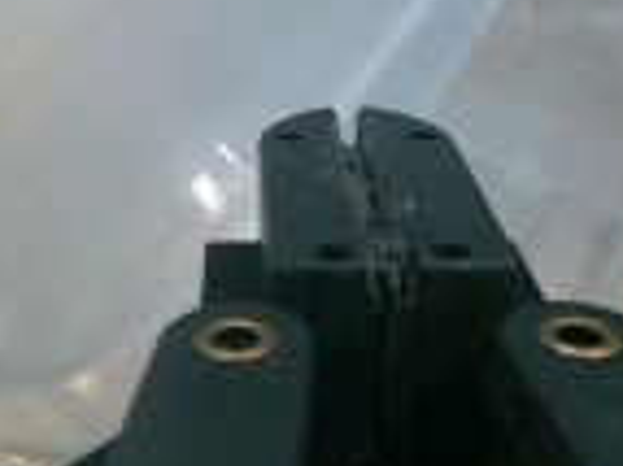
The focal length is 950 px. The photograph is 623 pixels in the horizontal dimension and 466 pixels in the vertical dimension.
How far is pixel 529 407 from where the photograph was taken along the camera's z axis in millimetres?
73

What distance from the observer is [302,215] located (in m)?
0.096

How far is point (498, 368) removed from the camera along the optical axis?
79mm

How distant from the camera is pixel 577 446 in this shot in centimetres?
6.6

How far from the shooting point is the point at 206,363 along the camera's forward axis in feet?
0.248

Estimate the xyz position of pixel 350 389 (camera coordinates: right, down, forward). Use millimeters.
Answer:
(4, 14, 88)

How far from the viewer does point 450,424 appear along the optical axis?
0.295 ft

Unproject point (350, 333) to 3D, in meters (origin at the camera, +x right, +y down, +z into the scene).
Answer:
(0.003, 0.009, 0.087)

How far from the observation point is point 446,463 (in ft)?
0.299

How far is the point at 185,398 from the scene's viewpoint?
0.234ft

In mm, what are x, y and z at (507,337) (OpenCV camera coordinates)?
(16, 9, 79)

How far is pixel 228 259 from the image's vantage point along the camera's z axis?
100 mm
